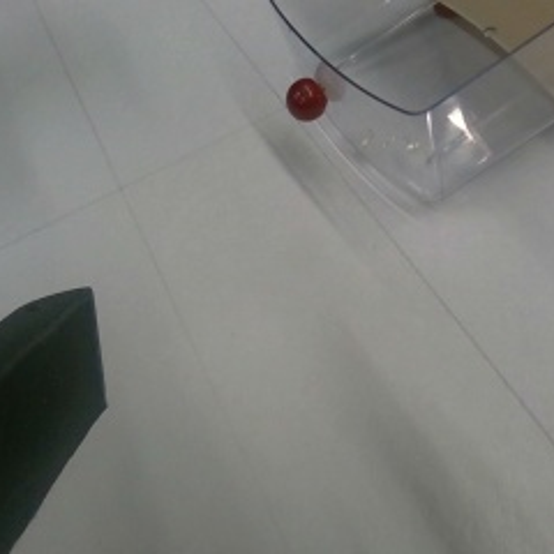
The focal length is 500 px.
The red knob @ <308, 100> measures 1.6 centimetres across.
